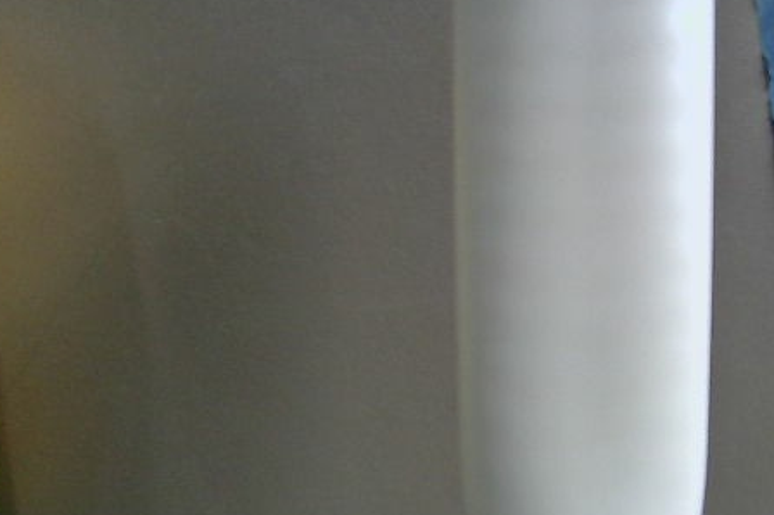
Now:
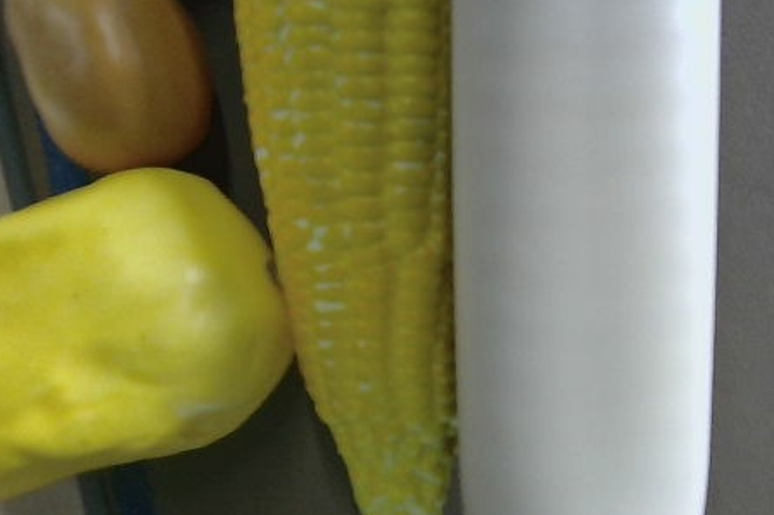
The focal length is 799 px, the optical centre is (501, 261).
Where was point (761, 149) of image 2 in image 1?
[4, 350]
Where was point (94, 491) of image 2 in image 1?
out of view
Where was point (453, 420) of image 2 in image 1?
out of view
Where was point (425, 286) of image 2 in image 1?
out of view
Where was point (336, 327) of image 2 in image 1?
out of view
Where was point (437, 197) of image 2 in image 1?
out of view
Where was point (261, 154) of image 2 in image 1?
out of view
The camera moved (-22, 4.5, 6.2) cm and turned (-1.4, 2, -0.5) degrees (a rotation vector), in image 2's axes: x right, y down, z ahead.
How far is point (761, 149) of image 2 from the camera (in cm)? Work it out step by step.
Same point in image 1: (4, 350)
Lens distortion: small
Without the rotation = (4, 350) rotated by (1.4, -2, 0.5) degrees = (-35, 328)
Shift in x = -35 - 761 = -796 px
Pixels from centre = -35 - 501 = -536 px
Depth = (focal length · move right - pixels from centre · move ahead) / shift = (799 · (-22) - (-536) · 6.2) / (-796) = (-17578 - (-3323.2)) / (-796) = -14254.8 / (-796) = 17.9 cm
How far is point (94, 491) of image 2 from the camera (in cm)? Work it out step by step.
Same point in image 1: out of view, so can't triangulate
Estimated depth ≈ 19.5 cm
